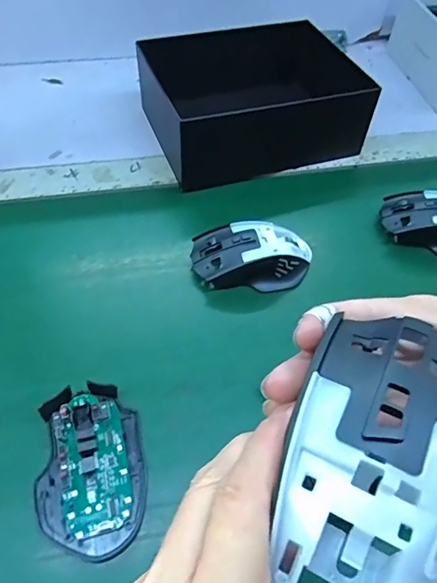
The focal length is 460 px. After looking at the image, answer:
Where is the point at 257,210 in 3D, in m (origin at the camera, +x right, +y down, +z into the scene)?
(0.043, -0.091, 0.510)

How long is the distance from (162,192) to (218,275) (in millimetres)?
150

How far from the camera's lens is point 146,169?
53.2cm

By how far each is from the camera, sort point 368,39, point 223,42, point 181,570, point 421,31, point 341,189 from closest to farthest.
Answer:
point 181,570, point 341,189, point 223,42, point 421,31, point 368,39

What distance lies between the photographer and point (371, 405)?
141mm

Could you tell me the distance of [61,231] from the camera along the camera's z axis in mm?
473

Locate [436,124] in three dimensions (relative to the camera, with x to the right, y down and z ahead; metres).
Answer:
(0.299, -0.229, 0.627)

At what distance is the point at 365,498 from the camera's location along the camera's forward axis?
0.13 meters

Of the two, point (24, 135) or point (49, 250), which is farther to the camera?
point (24, 135)

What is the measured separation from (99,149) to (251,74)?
221mm

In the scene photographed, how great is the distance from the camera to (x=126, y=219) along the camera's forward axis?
488 millimetres

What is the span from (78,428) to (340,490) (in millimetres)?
246

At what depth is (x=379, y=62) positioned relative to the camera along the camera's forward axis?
70.6cm

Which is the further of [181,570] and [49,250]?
[49,250]

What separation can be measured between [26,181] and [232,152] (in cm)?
22.9

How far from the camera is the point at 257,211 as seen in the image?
1.672 ft

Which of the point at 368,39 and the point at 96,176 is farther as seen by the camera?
the point at 368,39

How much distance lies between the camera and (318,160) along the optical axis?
1.848ft

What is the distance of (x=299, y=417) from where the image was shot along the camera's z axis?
0.14m

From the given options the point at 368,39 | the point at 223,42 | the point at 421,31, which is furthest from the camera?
the point at 368,39

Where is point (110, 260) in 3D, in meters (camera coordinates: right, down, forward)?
(-0.107, -0.030, 0.454)

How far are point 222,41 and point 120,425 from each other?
1.588 ft

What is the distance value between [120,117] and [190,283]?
29.2 centimetres
